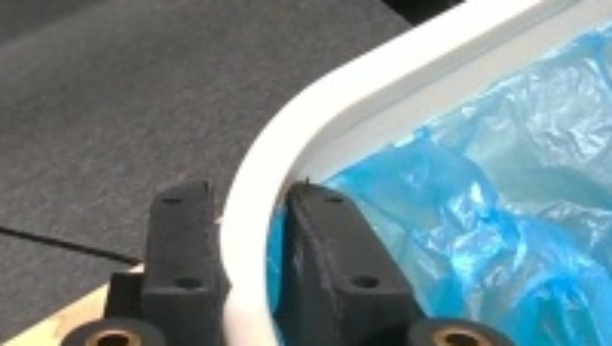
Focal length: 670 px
(1) Tell me which of pixel (206,142) and pixel (316,32) sits nearer to the lens.
[1] pixel (206,142)
[2] pixel (316,32)
Solution: [1] pixel (206,142)
(2) Tell me the distance from the viewpoint to pixel (136,252).
[1] 1.15 m
[2] 0.13 m
[3] 0.56 m
[4] 0.27 m
Solution: [1] 1.15 m
(3) please estimate depth for pixel (359,102)
[1] 0.13 m
[2] 0.04 m
[3] 0.07 m
Solution: [1] 0.13 m
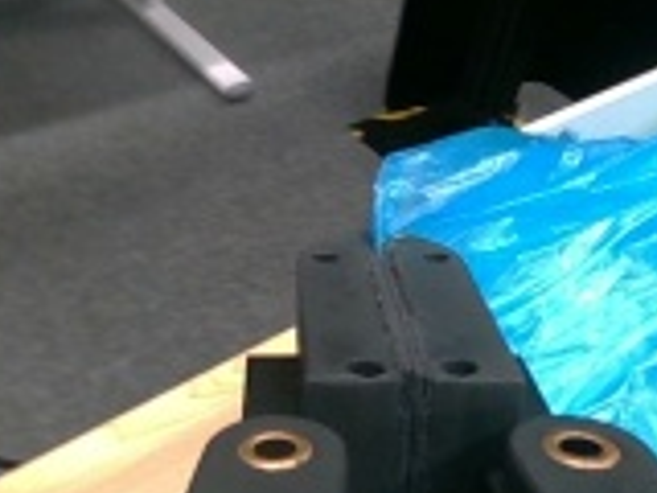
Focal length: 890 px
(4) Tell me which of pixel (170,412) and pixel (51,76) sits nearer to the lens.
[1] pixel (51,76)
[2] pixel (170,412)
Solution: [2] pixel (170,412)
(5) Tell me the distance from the viewpoint to pixel (195,453).
[1] 0.92 m
[2] 0.44 m
Solution: [2] 0.44 m
(6) please estimate depth for pixel (507,252)
[1] 0.06 m
[2] 0.04 m
[3] 0.10 m
[4] 0.16 m
Solution: [4] 0.16 m
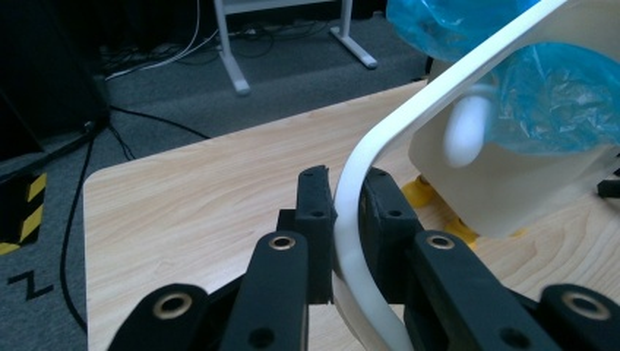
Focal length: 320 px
(7) Tell me which of pixel (205,211) and the white bin at (505,198) sits nearer to the lens.
[1] pixel (205,211)
[2] the white bin at (505,198)
Solution: [2] the white bin at (505,198)
(8) Tell me the distance from the viewpoint to the blurred white knob at (467,132).
[1] 0.19 m
[2] 0.33 m
Solution: [1] 0.19 m
(9) please estimate depth for pixel (31,285)
[1] 0.20 m
[2] 0.93 m
[3] 0.43 m
[4] 0.09 m
Solution: [2] 0.93 m
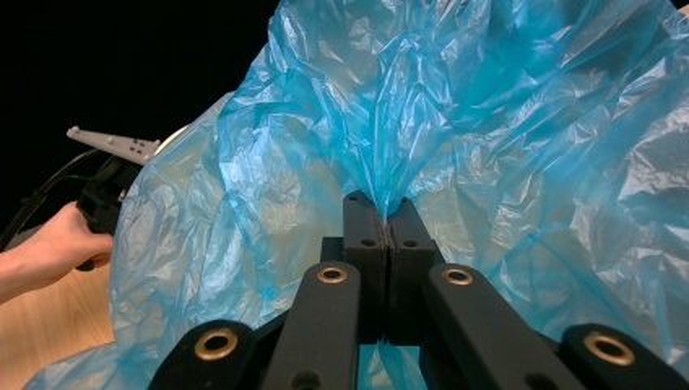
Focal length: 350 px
(10) Tell me which of pixel (86,273) and pixel (62,244) sits nearer to the lens.
[1] pixel (86,273)
[2] pixel (62,244)
Solution: [2] pixel (62,244)
(11) Tell me the distance from the viewpoint to pixel (82,205).
[1] 0.35 m
[2] 0.17 m
Solution: [1] 0.35 m
(12) please estimate depth for pixel (108,231)
[1] 0.36 m
[2] 0.18 m
Solution: [1] 0.36 m
